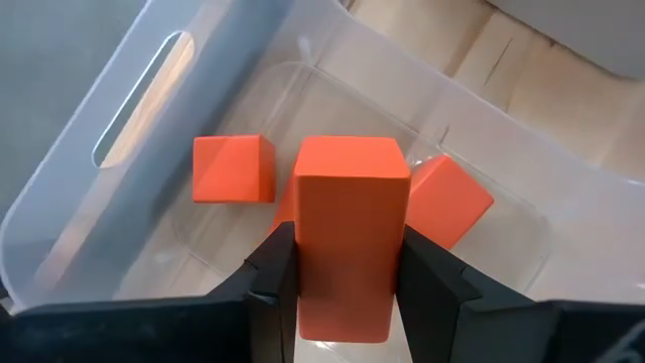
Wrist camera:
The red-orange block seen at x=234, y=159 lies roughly 0.066 metres from the fingertips.
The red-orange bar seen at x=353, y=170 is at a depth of 0.083 metres.
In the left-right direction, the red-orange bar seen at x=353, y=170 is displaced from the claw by 0.003 metres left.
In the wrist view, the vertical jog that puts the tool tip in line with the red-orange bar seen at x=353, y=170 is 0.030 metres up.
